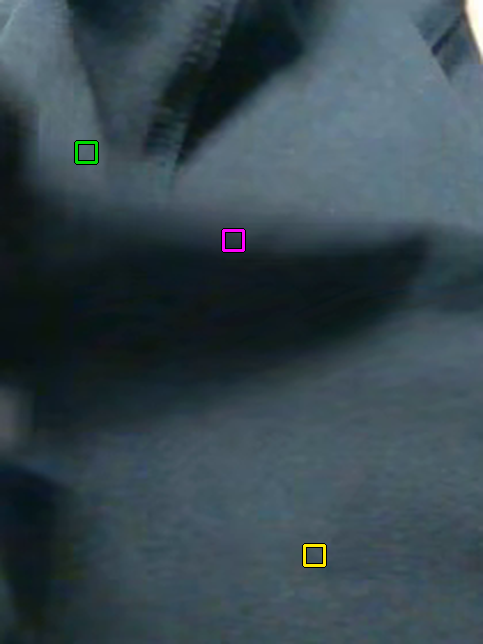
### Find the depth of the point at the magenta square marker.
Close to 11.8cm.

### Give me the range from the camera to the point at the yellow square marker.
Close to 10.2cm.

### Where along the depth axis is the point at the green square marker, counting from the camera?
It's about 13.2cm away.

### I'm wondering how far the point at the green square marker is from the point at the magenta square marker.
Best guess: 3.4cm.

